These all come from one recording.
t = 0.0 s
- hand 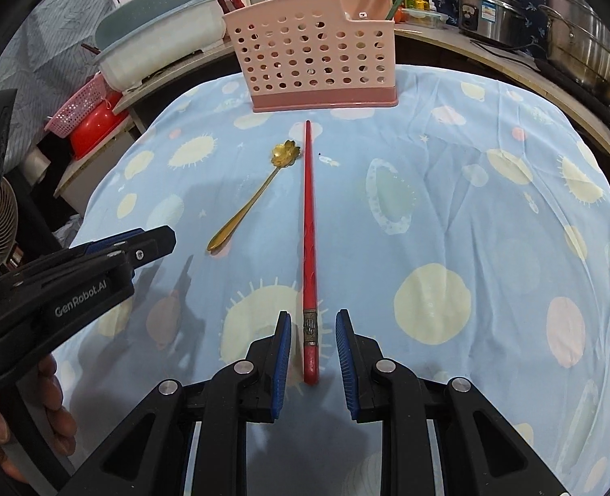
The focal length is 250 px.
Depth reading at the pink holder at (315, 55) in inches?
8.3 inches.
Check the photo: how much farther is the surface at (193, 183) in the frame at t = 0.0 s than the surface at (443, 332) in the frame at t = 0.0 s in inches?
4.5 inches.
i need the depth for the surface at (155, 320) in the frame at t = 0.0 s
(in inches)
6.0 inches.
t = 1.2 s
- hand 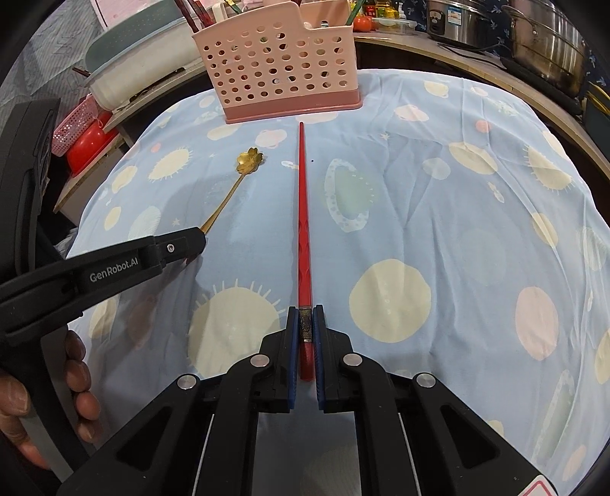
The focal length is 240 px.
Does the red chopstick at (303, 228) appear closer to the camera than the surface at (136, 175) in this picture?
Yes.
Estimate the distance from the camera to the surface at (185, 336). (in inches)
5.2 inches.
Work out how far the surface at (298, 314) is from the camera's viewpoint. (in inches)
4.5 inches.
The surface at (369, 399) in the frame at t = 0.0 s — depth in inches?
2.5 inches.
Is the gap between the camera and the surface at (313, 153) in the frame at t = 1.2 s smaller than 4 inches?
No.
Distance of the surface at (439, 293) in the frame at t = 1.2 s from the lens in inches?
4.6 inches.
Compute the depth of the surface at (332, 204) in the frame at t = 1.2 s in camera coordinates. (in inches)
6.5 inches.
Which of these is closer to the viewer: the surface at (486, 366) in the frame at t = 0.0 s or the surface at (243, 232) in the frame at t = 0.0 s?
The surface at (486, 366) in the frame at t = 0.0 s.
